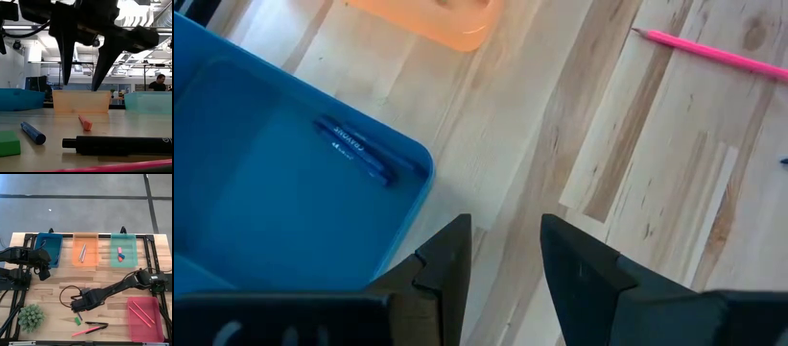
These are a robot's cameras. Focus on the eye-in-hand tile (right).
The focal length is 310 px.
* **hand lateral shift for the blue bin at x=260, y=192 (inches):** 8.1 to the left
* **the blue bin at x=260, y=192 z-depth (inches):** 10.6
